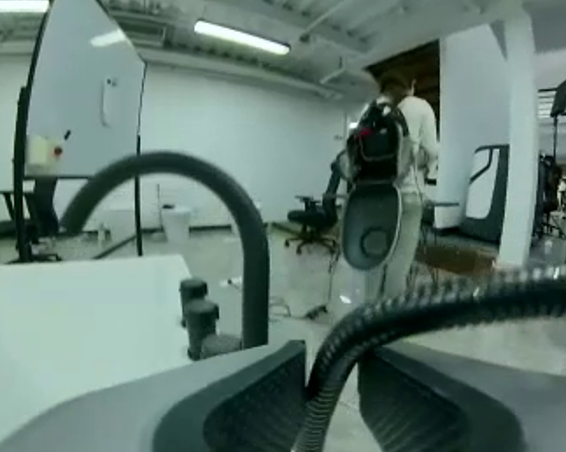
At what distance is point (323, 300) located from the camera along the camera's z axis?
189.1cm

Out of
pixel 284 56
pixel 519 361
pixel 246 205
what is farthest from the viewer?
pixel 284 56

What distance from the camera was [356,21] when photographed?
2743mm

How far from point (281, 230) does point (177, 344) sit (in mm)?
4113

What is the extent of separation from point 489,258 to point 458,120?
161.8 cm

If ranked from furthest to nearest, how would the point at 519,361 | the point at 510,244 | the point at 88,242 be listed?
the point at 88,242 → the point at 510,244 → the point at 519,361

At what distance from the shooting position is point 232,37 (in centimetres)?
277.6

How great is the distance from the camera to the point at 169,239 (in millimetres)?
3519

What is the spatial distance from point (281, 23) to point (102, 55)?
2310mm

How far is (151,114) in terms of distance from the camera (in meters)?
3.60

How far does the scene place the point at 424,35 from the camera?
2.40m

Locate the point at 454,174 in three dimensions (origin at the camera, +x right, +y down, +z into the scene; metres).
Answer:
(1.957, -0.597, 2.610)

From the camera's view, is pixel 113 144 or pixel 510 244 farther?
pixel 510 244

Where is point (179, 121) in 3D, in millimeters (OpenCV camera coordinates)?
(-1591, -1546, 3804)

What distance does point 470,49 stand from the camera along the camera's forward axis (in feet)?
7.42

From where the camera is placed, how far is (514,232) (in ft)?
5.86

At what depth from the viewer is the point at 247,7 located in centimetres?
245.1

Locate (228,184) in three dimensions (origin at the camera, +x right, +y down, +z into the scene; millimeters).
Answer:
(-51, -38, 246)

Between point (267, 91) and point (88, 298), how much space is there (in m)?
4.46

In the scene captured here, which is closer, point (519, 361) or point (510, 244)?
point (519, 361)

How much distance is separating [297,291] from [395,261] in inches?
33.70

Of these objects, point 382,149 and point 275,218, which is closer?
point 382,149

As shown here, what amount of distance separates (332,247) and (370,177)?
80.92 inches
